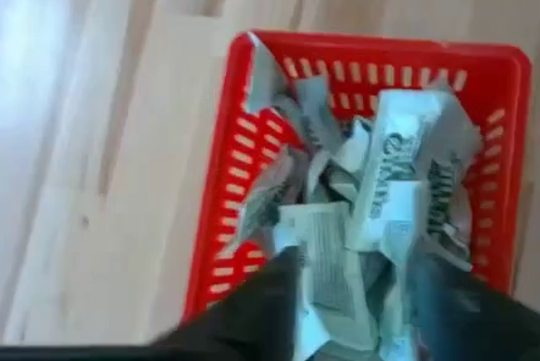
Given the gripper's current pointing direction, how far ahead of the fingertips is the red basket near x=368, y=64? 0.067 metres
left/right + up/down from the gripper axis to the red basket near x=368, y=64 right 0.006 metres and up 0.053 metres
